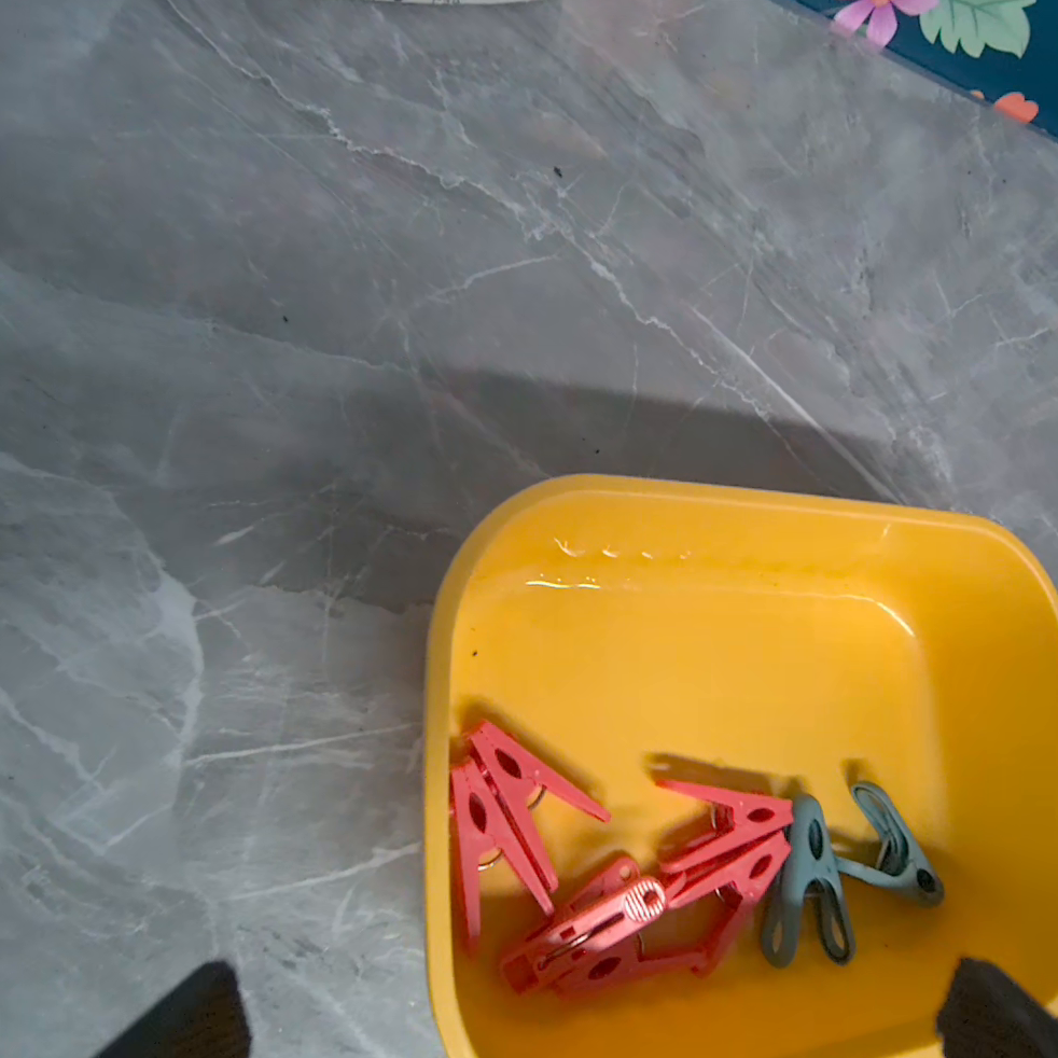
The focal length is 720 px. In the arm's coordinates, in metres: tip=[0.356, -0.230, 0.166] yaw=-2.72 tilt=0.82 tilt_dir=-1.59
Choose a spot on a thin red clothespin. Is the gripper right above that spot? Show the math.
Thin red clothespin: at (495, 784)
Going straight down, the gripper lands at: (459, 903)
Error right in the image ≈ 0.021 m
Error up in the image ≈ 0.026 m
Image right, in the arm's axes = (cos(yaw), sin(yaw)) = (cos(-2.72), sin(-2.72)) = (-0.912, -0.409)
Image up, in the arm's axes = (-sin(yaw), cos(yaw)) = (0.409, -0.912)
Move = error right · image right + error up · image up = 0.021 · (-0.912, -0.409) + 0.026 · (0.409, -0.912) = (-0.009, -0.032) m
Target = tip + move = (0.356, -0.230) + (-0.009, -0.032) = (0.347, -0.262) m
Length of the move = √((-0.009)² + (-0.032)²) = 0.033 m
Lined up (within 0.02 m)? 0.033 ≥ 0.02, so no
